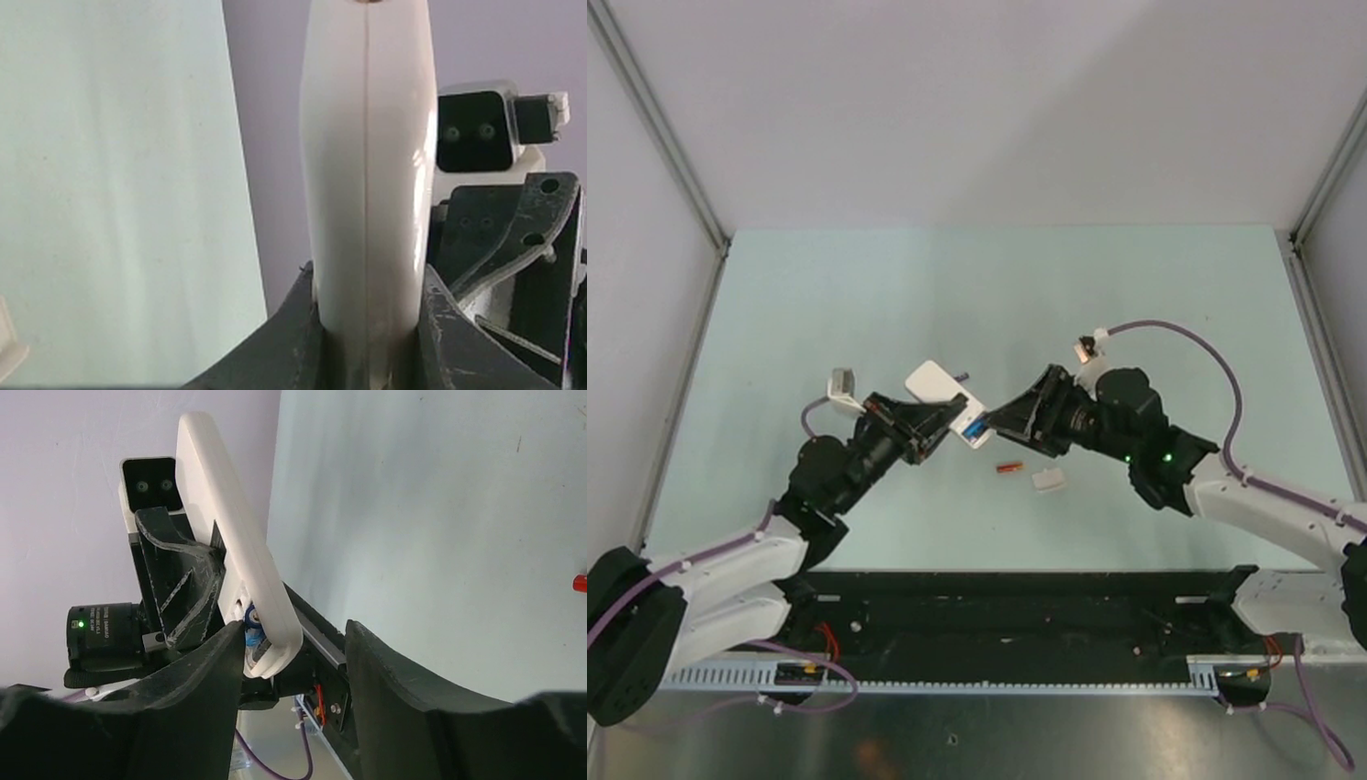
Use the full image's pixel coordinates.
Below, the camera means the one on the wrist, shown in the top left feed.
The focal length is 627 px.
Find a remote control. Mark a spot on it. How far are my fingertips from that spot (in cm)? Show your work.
Where the fingertips would meet: at (373, 258), depth ≈ 14.9 cm
Remote control: at (368, 164), depth ≈ 7.7 cm
Forward = object depth - fingertip depth = 7.7 - 14.9 = -7.2 cm
Right of the fingertips ≈ 0.0 cm
Down from the fingertips ≈ -2.0 cm
Distance = sqrt(forward^2 + right^2 + down^2) = sqrt((-7.2)^2 + 0.0^2 + (-2.0)^2) = 7.5 cm
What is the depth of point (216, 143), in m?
0.673
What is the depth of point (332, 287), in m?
0.091
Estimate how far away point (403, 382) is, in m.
0.105
